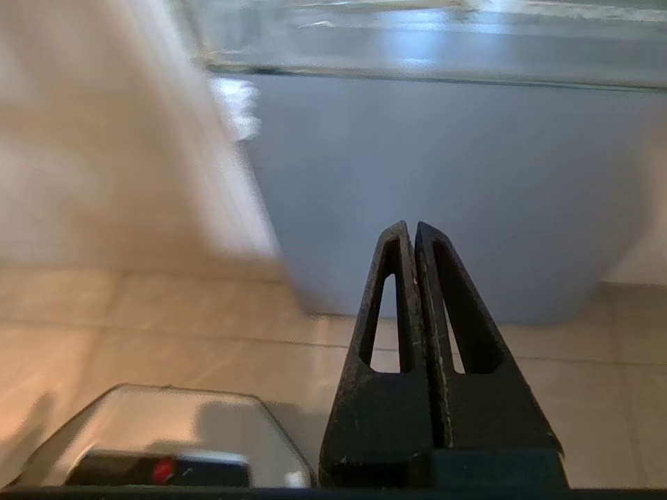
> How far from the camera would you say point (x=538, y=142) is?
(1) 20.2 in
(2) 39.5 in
1
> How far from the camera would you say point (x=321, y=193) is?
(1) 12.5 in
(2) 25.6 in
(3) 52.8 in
2
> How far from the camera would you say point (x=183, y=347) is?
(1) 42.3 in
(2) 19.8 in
1
